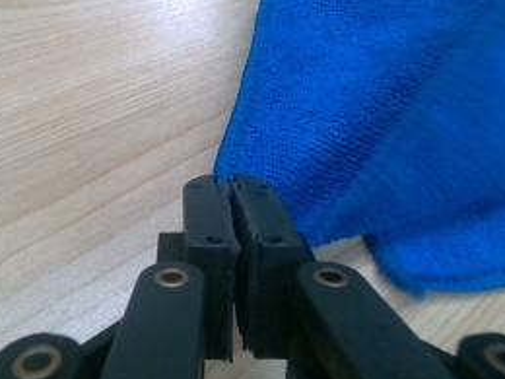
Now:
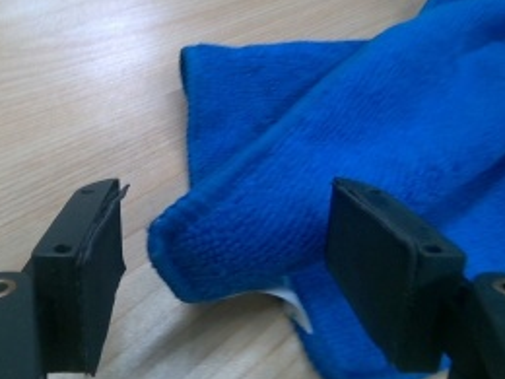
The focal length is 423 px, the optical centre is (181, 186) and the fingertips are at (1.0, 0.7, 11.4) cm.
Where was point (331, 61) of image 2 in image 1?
out of view
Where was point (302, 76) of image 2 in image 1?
[383, 0]
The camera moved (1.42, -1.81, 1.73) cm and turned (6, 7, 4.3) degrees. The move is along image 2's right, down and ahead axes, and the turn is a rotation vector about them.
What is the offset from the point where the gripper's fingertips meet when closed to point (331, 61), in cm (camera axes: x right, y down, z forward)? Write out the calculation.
In image 1: out of view, so can't triangulate
Depth ≈ 17.5 cm
Right of the camera = (x − centre x) × depth / focal length = (331 − 181) × 17.5 / 423 = 6.2 cm
Down from the camera = (y − centre y) × depth / focal length = (61 − 186) × 17.5 / 423 = -5.2 cm
From the fingertips = (right, down, depth) − fingertips = (6.2, -5.2, 17.5) − (1.0, 0.7, 11.4) = (5.2, -5.9, 6.1) cm
Between the fingers? no
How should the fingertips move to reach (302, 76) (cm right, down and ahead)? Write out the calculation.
In image 1: (383, 0)
Lens distortion: too large to triangulate
Depth ≈ 17.1 cm
Right of the camera = (x − centre x) × depth / focal length = (302 − 181) × 17.1 / 423 = 4.9 cm
Down from the camera = (y − centre y) × depth / focal length = (76 − 186) × 17.1 / 423 = -4.4 cm
From the fingertips = (right, down, depth) − fingertips = (4.9, -4.4, 17.1) − (1.0, 0.7, 11.4) = (3.9, -5.1, 5.7) cm
Between the fingers? no
